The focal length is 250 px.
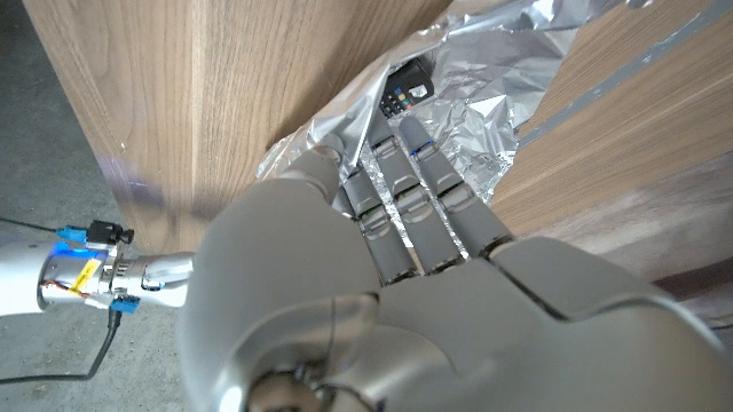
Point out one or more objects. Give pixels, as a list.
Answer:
- TV remote [408, 86]

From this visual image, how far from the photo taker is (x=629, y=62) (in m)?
0.24

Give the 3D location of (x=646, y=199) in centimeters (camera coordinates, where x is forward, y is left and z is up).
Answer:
(40.2, -45.0, 1.9)

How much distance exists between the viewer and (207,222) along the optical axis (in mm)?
482

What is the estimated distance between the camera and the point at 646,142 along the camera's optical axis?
1.074 feet

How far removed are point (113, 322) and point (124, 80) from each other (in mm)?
278

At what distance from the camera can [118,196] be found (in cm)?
40.5

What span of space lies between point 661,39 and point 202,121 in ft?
1.46

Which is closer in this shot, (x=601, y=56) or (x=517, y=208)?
(x=601, y=56)

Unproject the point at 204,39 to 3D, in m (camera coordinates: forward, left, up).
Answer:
(0.212, 0.130, 0.133)

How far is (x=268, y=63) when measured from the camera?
0.23m

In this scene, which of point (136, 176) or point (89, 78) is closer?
point (89, 78)

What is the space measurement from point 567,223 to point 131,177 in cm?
74.0

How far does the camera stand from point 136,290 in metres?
0.31

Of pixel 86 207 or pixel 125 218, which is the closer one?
pixel 125 218

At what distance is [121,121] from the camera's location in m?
0.28

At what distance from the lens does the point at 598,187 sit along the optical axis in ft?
1.35

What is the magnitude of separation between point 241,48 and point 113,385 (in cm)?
88.4
